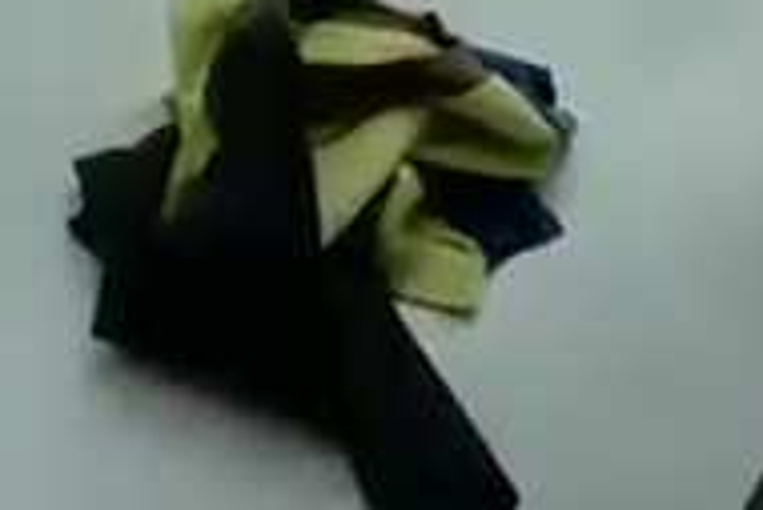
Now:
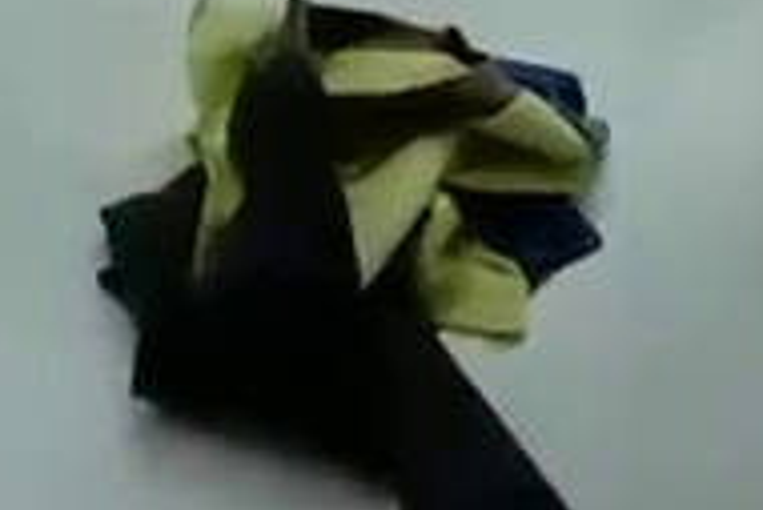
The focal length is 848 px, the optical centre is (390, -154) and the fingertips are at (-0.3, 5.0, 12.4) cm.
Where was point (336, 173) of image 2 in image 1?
[307, 136]
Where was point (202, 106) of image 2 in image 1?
[181, 69]
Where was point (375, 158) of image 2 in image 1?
[345, 125]
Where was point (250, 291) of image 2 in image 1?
[215, 243]
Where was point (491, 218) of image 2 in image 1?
[454, 197]
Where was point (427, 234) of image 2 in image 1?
[390, 204]
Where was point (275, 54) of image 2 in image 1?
[256, 16]
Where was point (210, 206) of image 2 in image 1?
[182, 161]
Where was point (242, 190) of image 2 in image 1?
[214, 145]
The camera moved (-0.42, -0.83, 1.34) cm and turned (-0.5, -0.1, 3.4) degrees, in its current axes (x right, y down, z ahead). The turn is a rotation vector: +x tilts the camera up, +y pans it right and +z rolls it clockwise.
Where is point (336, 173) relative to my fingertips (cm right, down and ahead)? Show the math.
Match in image 1: (307, 136)
Lens distortion: too large to triangulate
Depth by eye ≈ 23.4 cm
Right of the camera ≈ -1.6 cm
Down from the camera ≈ 9.5 cm
From the fingertips = (right, down, depth) - fingertips = (-1.6, 9.5, 23.4) - (-0.3, 5.0, 12.4) = (-1.3, 4.5, 11.0) cm
Between the fingers? no
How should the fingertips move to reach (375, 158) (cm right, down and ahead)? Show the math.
Match in image 1: (345, 125)
Lens distortion: too large to triangulate
Depth by eye ≈ 27.2 cm
Right of the camera ≈ -0.5 cm
Down from the camera ≈ 10.5 cm
From the fingertips = (right, down, depth) - fingertips = (-0.5, 10.5, 27.2) - (-0.3, 5.0, 12.4) = (-0.2, 5.5, 14.8) cm
Between the fingers? no
